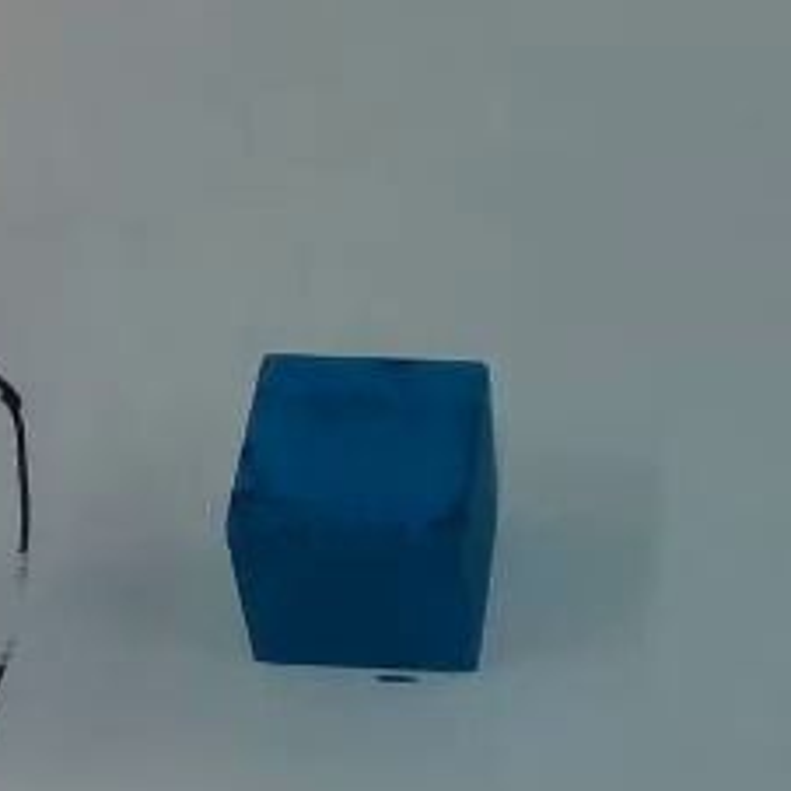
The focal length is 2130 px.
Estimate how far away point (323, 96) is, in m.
0.609
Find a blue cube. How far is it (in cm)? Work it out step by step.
Position in the image: (362, 526)
Opposite edges: (356, 665), (368, 358)
Span in the image = sqrt((368 - 356)^2 + (665 - 358)^2) = 307 px
Real span ≈ 6.8 cm
Distance = focal length * real span / span in the image = 2130 * 6.8 / 307 = 47.2 cm
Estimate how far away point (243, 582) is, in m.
0.456
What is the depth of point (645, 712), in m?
0.468
